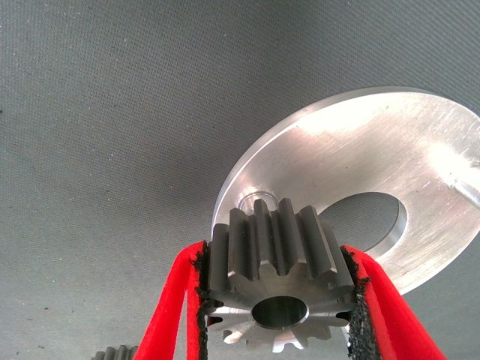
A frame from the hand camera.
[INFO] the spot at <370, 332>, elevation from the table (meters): 0.066
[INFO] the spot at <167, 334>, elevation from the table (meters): 0.063
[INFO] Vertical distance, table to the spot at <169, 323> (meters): 0.060
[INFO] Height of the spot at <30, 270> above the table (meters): 0.000
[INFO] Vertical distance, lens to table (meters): 0.098
